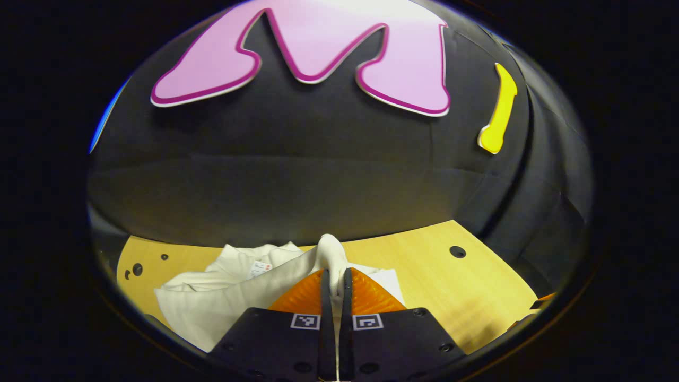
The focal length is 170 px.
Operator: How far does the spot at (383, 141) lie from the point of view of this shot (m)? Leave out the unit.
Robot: 0.189
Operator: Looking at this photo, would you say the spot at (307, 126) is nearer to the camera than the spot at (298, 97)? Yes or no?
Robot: no
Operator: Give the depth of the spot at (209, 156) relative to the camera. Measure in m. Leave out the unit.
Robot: 0.138
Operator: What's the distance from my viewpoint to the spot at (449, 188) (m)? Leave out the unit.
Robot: 0.307
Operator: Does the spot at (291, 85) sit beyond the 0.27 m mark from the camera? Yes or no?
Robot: no
